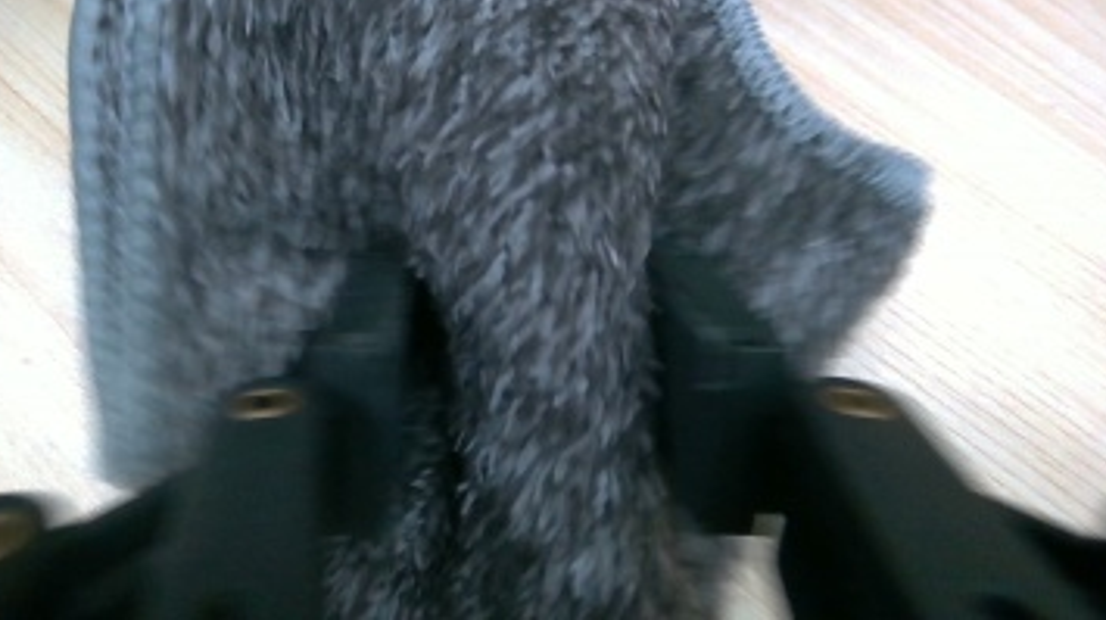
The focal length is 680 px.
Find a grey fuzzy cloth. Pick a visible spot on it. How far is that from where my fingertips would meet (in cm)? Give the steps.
Where the fingertips would meet: pixel (516, 285), depth ≈ 11.2 cm
Grey fuzzy cloth: pixel (506, 107), depth ≈ 7.8 cm
Ahead = object depth − fingertip depth = 7.8 − 11.2 = -3.4 cm
Right of the fingertips ≈ -0.4 cm
Down from the fingertips ≈ -2.2 cm
Straight-line distance = √(ahead² + right² + down²) = √((-3.4)² + (-0.4)² + (-2.2)²) = 4.1 cm
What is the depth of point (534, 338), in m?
0.076
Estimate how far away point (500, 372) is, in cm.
7.7
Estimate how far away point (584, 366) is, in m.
0.076
